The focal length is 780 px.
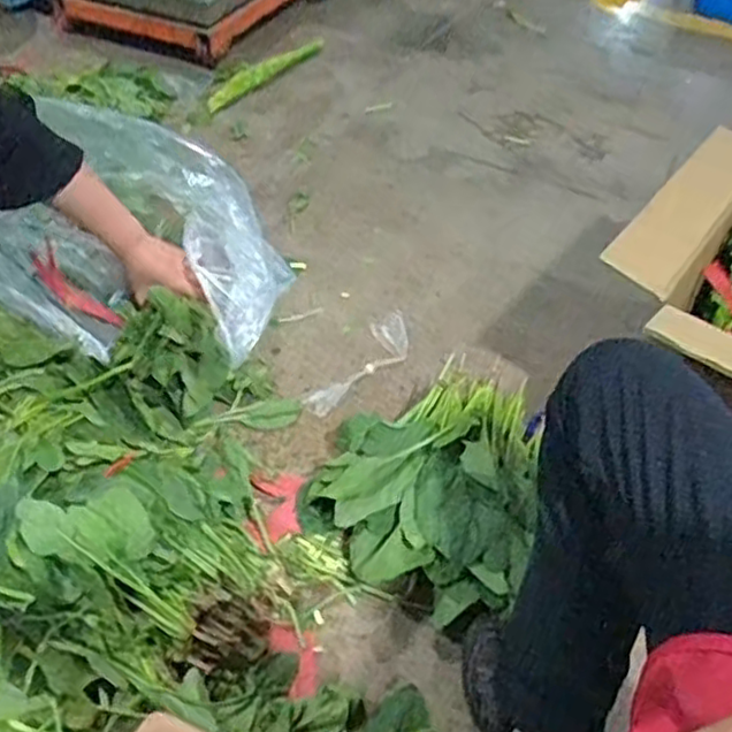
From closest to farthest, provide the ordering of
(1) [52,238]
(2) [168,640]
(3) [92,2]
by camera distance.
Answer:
(2) [168,640], (1) [52,238], (3) [92,2]

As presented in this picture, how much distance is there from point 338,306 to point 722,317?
646mm

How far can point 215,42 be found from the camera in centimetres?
218.6

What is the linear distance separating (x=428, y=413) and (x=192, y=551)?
1.187ft

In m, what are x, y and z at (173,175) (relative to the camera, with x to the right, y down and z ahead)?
(-0.329, -0.325, 1.325)

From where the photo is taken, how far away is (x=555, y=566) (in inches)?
28.78

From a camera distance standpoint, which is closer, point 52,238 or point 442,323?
point 52,238

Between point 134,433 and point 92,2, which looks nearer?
point 134,433

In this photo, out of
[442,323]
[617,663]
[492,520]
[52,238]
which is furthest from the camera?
[442,323]

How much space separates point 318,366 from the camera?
4.285 ft

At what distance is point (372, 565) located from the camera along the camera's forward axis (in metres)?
0.949

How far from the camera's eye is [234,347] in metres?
1.227

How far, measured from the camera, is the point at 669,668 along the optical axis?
54.1 centimetres

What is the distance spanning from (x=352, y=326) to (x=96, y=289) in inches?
17.27

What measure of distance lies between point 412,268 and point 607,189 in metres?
0.657

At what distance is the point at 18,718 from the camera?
0.720 metres

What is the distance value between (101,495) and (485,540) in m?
0.472

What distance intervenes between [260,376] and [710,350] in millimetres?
671

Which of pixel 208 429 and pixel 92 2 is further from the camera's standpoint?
pixel 92 2

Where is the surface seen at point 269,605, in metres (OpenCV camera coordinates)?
(-0.117, 0.293, 0.947)

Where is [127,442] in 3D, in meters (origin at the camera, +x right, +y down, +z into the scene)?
(-0.329, 0.105, 1.069)

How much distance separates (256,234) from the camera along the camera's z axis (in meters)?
1.332

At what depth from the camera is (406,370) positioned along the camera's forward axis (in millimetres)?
1296
